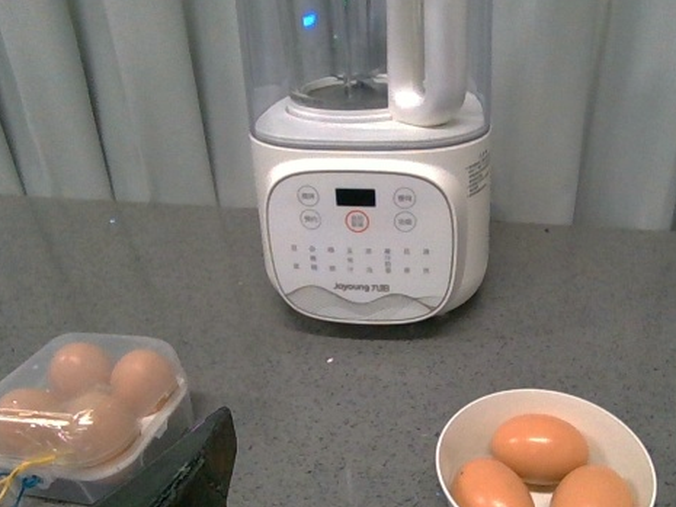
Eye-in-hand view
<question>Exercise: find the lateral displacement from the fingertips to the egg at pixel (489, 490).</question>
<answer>Right by 32 millimetres.</answer>
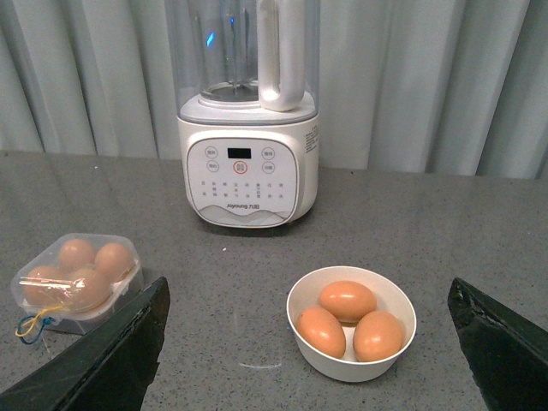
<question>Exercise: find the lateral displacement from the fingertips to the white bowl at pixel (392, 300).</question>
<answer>Right by 109 millimetres.</answer>
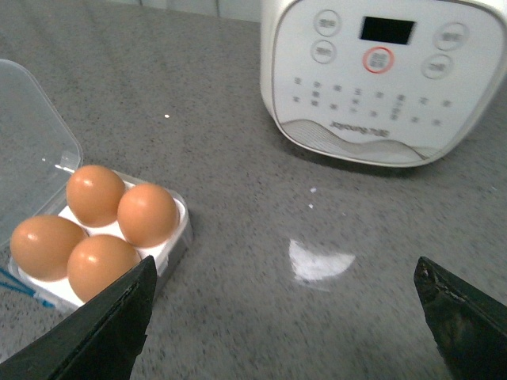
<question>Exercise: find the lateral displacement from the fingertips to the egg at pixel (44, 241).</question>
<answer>Left by 142 millimetres.</answer>
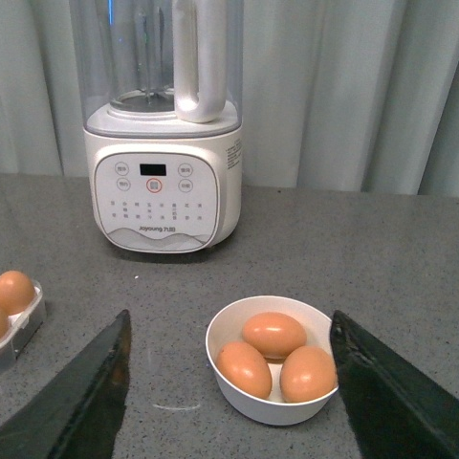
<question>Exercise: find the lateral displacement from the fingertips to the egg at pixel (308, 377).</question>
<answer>Right by 82 millimetres.</answer>
